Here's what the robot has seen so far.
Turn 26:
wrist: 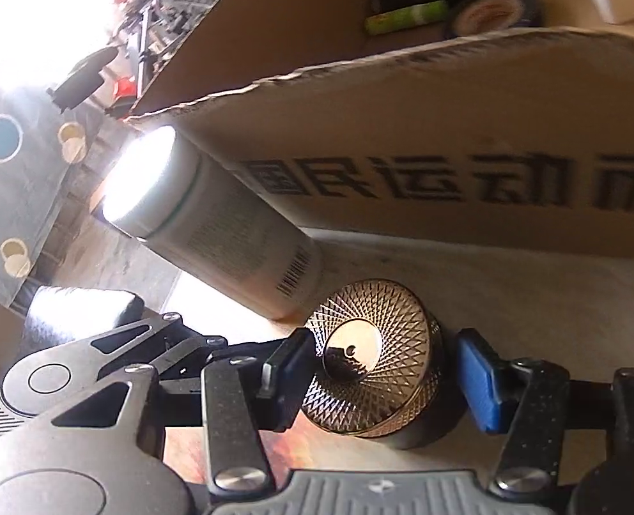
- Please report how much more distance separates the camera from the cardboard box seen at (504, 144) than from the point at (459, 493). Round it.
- The cardboard box seen at (504, 144) is farther from the camera than the point at (459, 493) by 7 centimetres.
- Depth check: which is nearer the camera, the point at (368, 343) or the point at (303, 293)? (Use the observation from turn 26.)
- Of the point at (368, 343) and the point at (303, 293), the camera is closer to the point at (368, 343).
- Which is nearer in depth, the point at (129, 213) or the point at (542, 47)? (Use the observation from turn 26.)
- Of the point at (129, 213) and the point at (542, 47), nearest the camera position is the point at (542, 47).
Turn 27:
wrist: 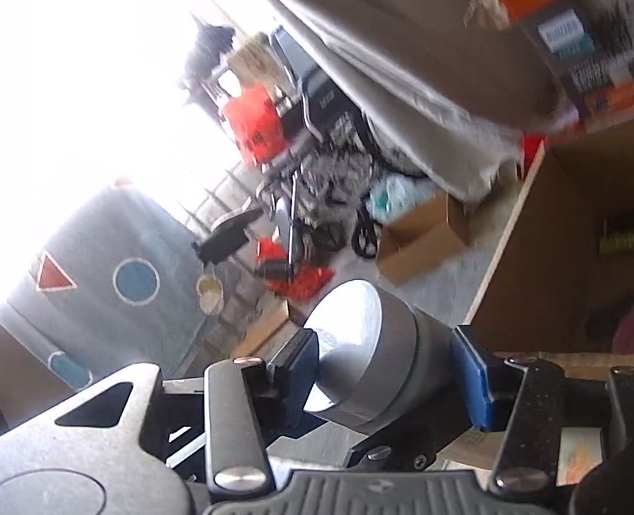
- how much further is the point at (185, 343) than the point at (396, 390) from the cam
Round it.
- The extra depth of the point at (185, 343) over the point at (396, 390) is 216 centimetres.
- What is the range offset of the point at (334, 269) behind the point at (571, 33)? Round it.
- The depth of the point at (334, 269) minus the depth of the point at (571, 33) comes out to 122 centimetres.
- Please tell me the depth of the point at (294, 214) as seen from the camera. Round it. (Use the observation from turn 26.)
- Seen from the camera, the point at (294, 214) lies at a depth of 26 centimetres.
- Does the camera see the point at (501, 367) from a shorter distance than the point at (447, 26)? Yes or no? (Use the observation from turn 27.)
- Yes
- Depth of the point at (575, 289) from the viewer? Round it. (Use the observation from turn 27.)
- The z-distance from the camera to the point at (575, 289) is 36 centimetres.
